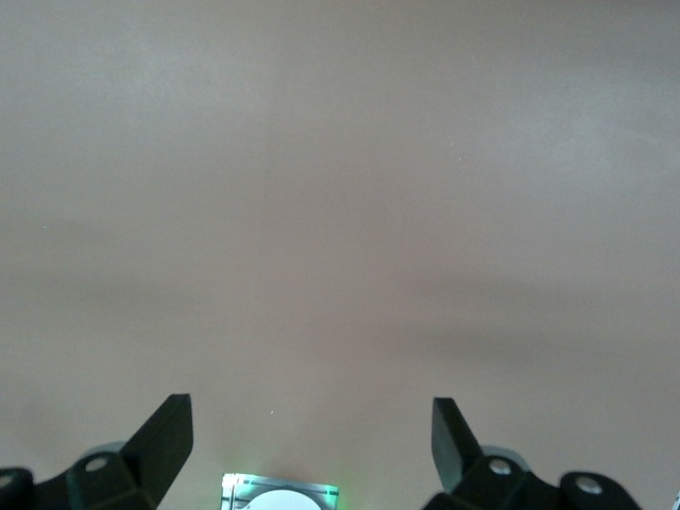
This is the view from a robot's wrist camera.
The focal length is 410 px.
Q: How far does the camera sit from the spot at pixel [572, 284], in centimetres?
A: 60.4 centimetres
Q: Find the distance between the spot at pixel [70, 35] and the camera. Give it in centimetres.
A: 53.2 centimetres
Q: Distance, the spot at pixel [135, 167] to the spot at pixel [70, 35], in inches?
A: 7.1 inches
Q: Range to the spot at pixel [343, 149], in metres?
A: 0.562 metres
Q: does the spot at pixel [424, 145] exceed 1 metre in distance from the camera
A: no
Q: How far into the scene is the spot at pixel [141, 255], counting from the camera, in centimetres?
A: 59.9 centimetres
